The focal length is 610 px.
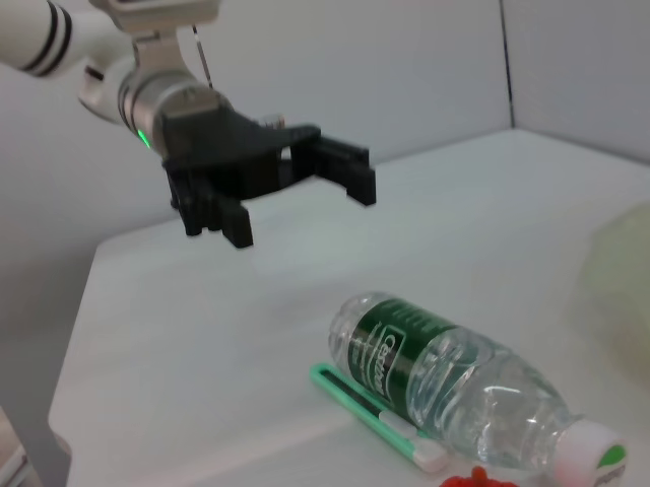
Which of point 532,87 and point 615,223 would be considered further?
point 532,87

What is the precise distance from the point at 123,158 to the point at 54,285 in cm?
19.6

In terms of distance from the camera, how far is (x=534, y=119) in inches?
32.75

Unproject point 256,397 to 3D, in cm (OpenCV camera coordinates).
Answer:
(-5.0, 10.2, 41.1)

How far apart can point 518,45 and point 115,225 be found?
1.884 feet

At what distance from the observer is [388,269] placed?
54.8cm

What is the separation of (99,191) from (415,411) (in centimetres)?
58.5

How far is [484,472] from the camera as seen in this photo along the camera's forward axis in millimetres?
302

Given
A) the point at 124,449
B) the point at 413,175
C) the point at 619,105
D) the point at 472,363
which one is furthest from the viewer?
the point at 413,175

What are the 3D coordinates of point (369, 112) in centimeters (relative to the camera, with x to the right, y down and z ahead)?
(5.1, -18.0, 83.3)

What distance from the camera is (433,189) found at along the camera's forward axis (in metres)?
0.72

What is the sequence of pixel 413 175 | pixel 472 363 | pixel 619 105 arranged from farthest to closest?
pixel 413 175 → pixel 619 105 → pixel 472 363

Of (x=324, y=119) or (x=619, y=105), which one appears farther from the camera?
(x=324, y=119)

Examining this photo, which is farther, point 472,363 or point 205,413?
point 205,413

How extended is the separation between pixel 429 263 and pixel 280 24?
1.306ft

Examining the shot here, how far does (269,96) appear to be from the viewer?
31.52 inches

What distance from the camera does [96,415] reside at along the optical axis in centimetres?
43.1

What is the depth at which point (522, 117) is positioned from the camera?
0.86 meters

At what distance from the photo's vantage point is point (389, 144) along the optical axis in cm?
85.6

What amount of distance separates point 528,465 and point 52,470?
2.773 ft

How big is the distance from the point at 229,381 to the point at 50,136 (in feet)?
1.52

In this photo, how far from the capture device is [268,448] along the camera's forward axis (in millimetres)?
362

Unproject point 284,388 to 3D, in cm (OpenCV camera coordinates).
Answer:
(-3.1, 9.7, 41.4)
